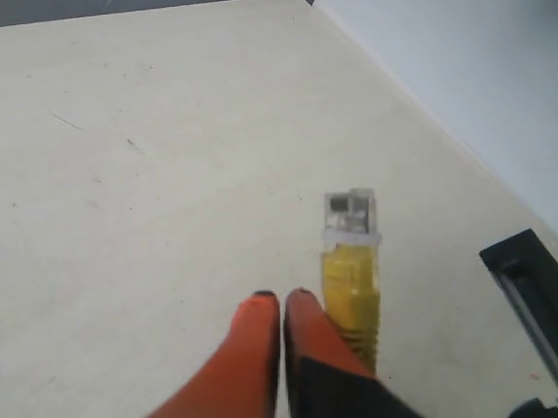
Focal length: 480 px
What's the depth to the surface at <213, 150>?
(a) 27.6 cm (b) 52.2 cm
(b)
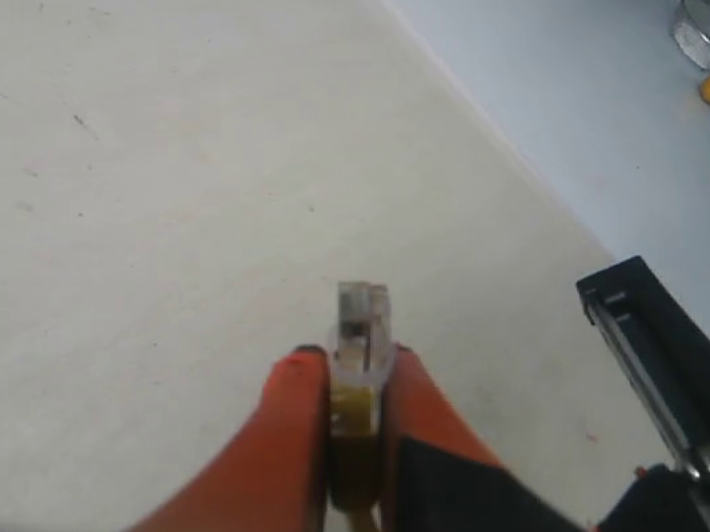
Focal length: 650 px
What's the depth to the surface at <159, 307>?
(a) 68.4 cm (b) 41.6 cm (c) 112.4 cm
(b)
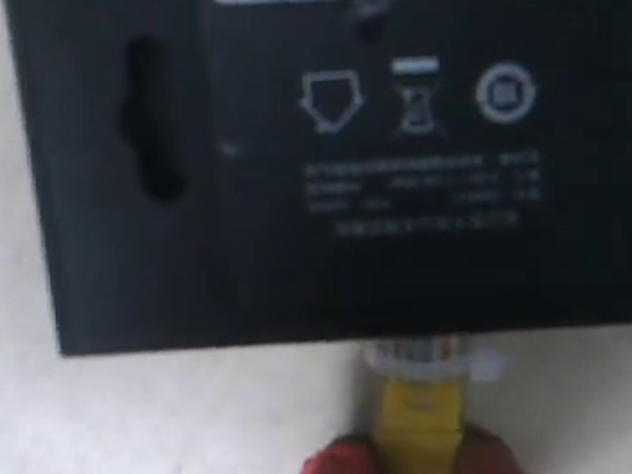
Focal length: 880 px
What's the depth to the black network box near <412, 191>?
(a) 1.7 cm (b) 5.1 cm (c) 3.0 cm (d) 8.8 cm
(d)
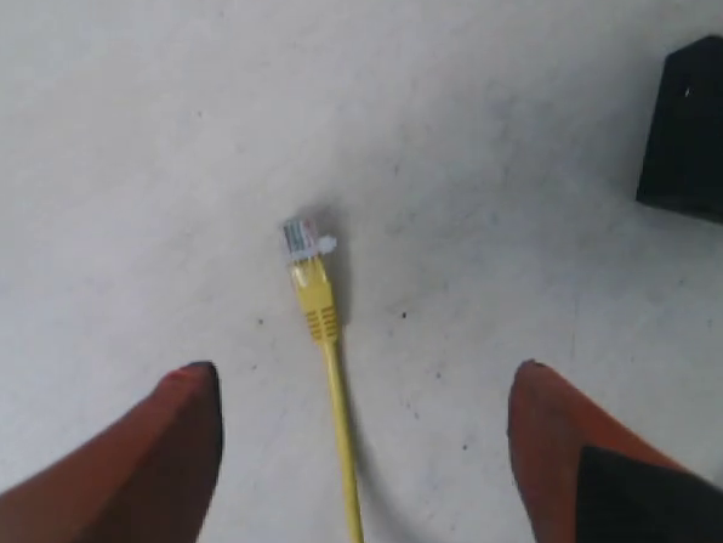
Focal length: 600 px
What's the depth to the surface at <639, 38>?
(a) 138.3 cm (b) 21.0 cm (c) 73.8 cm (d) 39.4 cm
(b)
